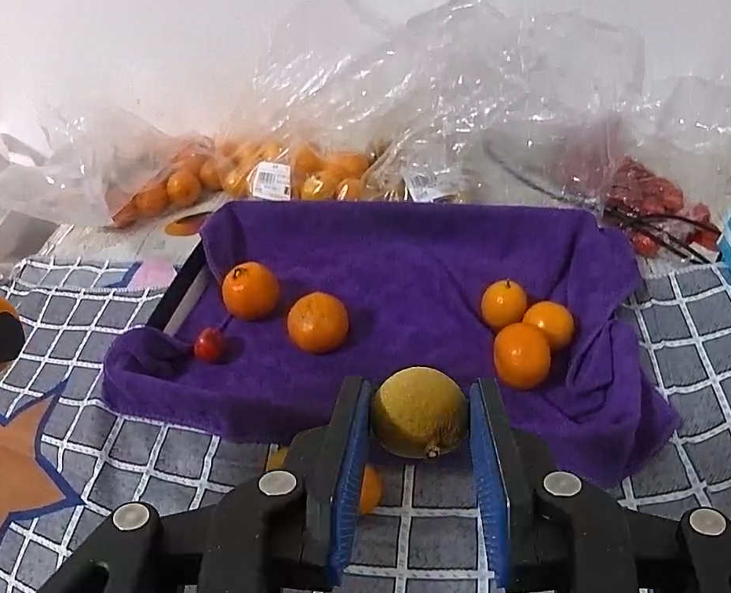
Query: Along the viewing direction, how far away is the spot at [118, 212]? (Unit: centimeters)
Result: approx. 47.2 centimeters
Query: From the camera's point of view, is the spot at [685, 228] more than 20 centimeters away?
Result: yes
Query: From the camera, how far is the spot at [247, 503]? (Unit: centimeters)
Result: approx. 7.4 centimeters
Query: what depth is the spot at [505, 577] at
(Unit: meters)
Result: approx. 0.064 meters
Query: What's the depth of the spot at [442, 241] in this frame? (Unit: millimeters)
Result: approx. 394 millimeters
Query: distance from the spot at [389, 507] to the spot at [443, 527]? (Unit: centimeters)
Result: approx. 3.2 centimeters
